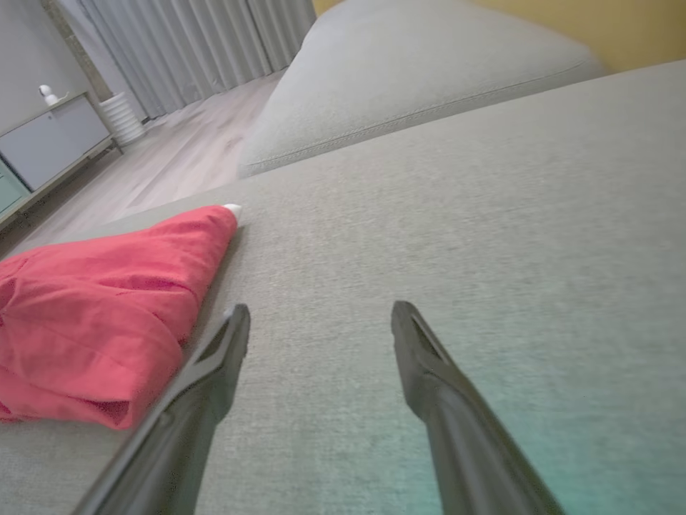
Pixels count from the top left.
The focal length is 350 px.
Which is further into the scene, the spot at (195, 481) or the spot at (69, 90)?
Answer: The spot at (69, 90)
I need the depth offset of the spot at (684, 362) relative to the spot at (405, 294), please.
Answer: Approximately -5.1 centimetres
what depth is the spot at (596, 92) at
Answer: Approximately 29.3 centimetres
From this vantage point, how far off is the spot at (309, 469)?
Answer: Approximately 12.1 centimetres
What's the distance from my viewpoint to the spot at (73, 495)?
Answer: Approximately 13.5 centimetres
